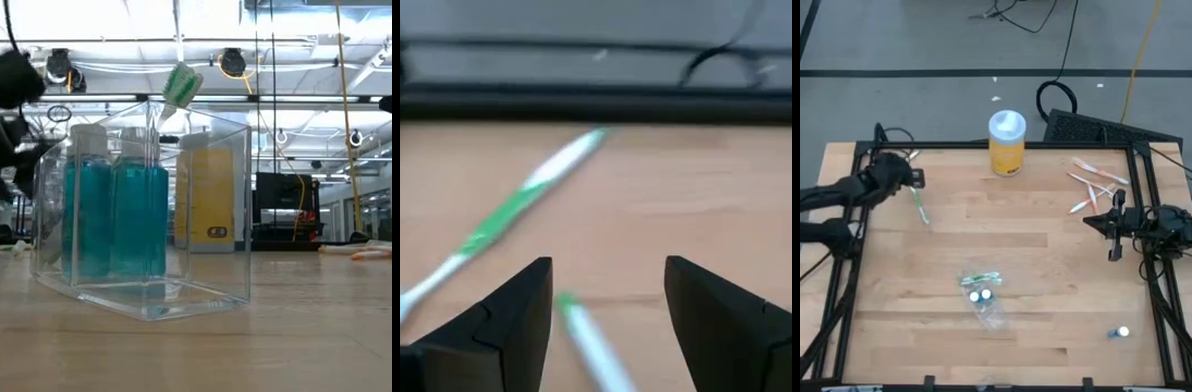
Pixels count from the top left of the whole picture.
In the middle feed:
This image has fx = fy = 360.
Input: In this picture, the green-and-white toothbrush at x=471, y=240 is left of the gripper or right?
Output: left
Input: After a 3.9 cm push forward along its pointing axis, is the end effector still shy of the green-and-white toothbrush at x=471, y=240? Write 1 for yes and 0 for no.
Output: 1
